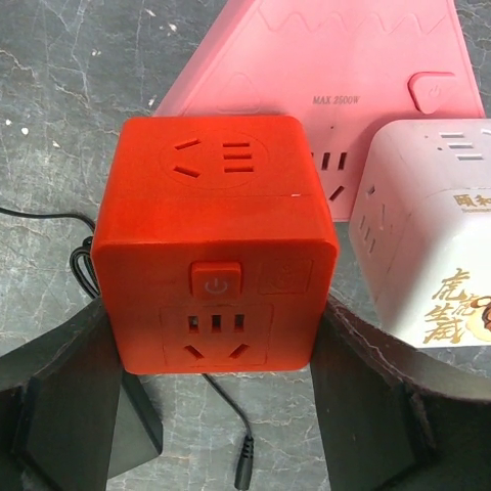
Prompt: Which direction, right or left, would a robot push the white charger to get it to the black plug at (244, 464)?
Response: left

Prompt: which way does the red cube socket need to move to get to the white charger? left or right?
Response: right

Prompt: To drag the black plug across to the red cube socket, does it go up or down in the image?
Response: up

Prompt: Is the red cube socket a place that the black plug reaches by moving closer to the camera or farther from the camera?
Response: closer

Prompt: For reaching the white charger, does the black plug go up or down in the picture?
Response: up

